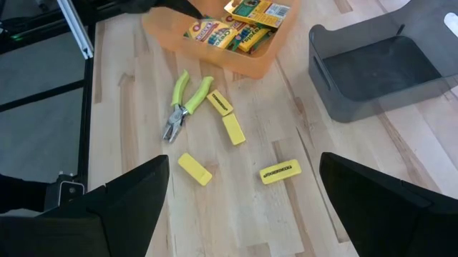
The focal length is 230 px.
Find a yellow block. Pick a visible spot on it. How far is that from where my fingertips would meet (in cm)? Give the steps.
Where the fingertips would meet: at (251, 167), depth ~ 10.9 cm
Yellow block: at (202, 175), depth ~ 35.2 cm
Forward = object depth - fingertip depth = 35.2 - 10.9 = 24.3 cm
Right of the fingertips ~ -4.9 cm
Down from the fingertips ~ 5.4 cm
Straight-line distance = sqrt(forward**2 + right**2 + down**2) = sqrt(24.3**2 + (-4.9)**2 + 5.4**2) = 25.4 cm
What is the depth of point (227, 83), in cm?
41.8
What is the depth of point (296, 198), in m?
0.33
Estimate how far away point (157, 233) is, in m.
0.34
